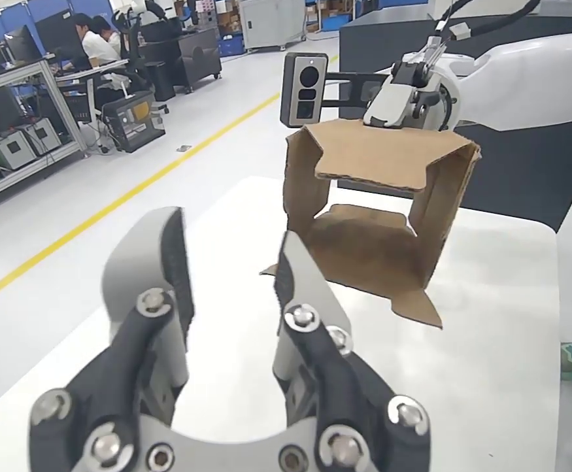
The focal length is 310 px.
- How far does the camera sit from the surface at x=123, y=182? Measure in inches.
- 89.2 inches
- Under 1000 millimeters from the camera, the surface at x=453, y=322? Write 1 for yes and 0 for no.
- 1
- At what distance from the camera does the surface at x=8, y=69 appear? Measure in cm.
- 205.8 centimeters
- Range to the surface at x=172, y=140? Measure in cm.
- 281.0 centimeters
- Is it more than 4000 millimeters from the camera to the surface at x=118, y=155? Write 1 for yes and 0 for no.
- 0
